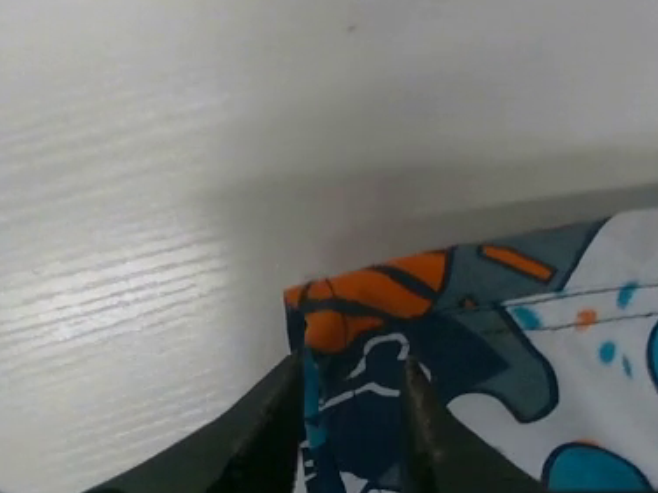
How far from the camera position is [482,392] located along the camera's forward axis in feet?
0.56

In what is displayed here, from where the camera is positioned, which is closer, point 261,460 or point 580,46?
point 261,460

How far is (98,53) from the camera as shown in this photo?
0.19 meters

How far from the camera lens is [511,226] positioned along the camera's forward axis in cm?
19.7

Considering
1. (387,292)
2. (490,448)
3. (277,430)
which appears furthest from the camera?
(387,292)

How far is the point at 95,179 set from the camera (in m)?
0.20

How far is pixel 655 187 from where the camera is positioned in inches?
7.66

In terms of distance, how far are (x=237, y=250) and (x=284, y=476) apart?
0.297 feet

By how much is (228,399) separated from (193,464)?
119 millimetres

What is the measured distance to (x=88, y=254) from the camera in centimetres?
19.7

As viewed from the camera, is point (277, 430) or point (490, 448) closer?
point (490, 448)

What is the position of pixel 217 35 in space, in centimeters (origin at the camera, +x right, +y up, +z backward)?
(-3.0, 5.7, -19.1)

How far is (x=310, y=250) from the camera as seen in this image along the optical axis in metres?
0.20

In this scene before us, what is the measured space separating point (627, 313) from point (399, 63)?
0.09 m

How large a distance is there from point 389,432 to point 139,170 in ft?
0.33

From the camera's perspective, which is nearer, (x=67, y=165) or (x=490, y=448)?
(x=490, y=448)

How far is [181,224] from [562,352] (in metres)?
0.11

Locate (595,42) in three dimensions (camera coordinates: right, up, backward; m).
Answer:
(0.076, 0.058, -0.190)

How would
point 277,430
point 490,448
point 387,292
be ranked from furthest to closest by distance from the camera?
point 387,292, point 277,430, point 490,448

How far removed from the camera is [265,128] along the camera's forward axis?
19.3 cm

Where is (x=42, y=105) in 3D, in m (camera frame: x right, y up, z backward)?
(-0.078, 0.038, -0.193)

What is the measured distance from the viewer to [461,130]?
19.3cm
